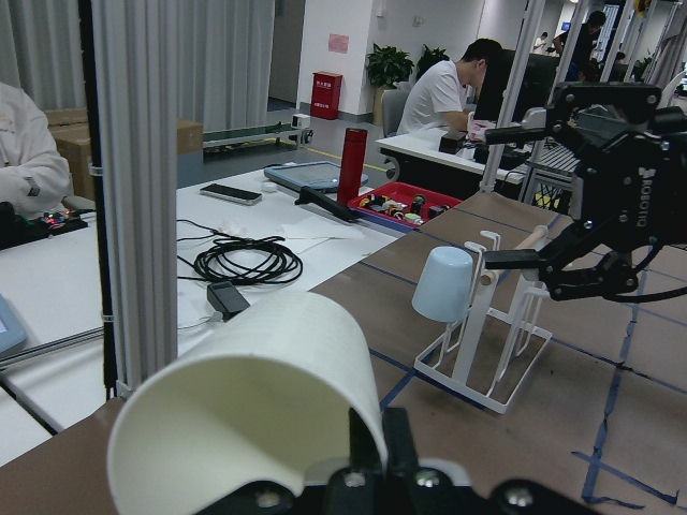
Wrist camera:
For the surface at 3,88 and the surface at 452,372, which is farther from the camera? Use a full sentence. Out of the surface at 3,88 and the surface at 452,372, the one further from the camera is the surface at 3,88.
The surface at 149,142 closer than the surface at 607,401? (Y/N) Y
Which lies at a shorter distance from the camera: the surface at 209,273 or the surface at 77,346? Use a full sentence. Between the surface at 209,273 and the surface at 77,346, the one more in the foreground is the surface at 77,346.
